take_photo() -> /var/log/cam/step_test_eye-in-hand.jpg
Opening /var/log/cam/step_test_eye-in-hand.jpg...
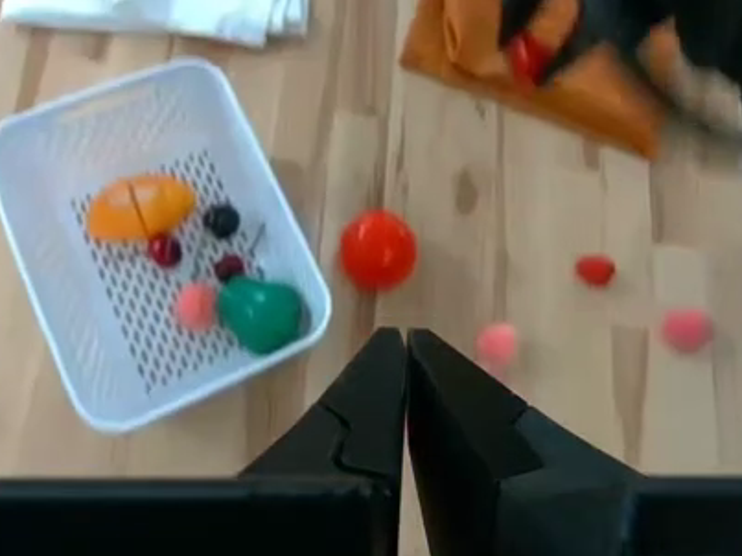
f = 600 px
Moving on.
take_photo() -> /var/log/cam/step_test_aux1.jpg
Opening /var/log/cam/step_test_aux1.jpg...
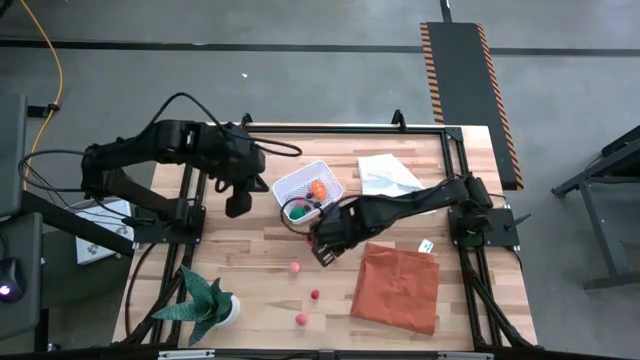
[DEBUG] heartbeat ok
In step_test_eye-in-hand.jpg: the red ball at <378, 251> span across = 0.053 metres
